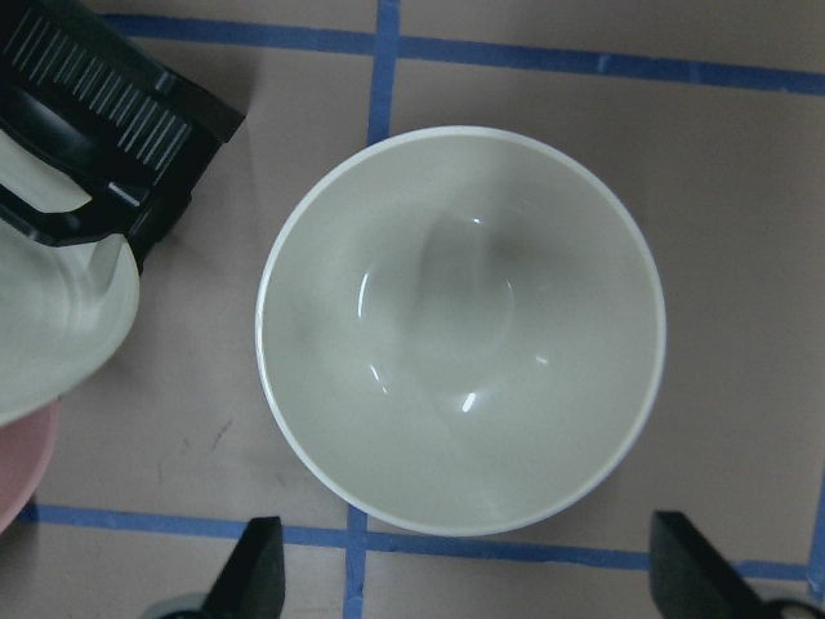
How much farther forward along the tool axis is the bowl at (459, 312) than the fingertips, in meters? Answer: About 0.136 m
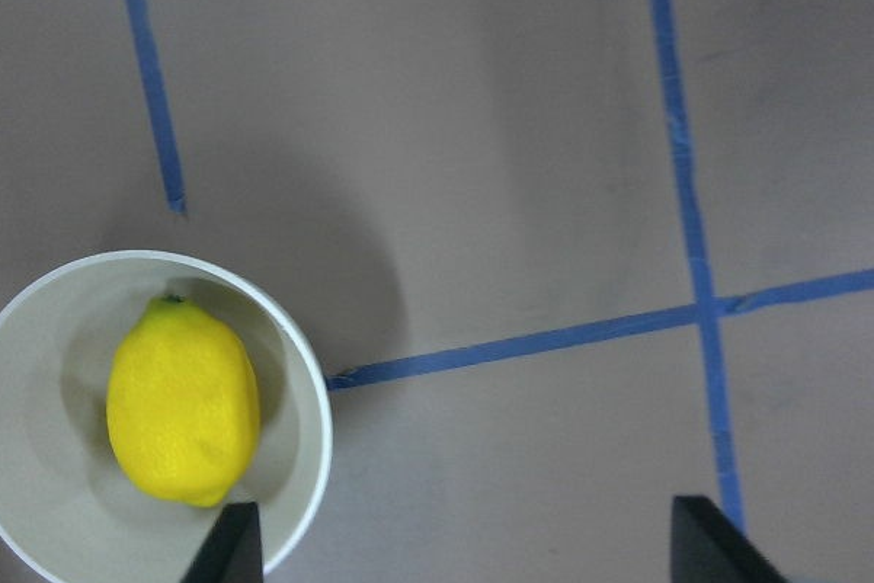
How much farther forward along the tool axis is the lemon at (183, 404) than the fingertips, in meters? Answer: About 0.122 m
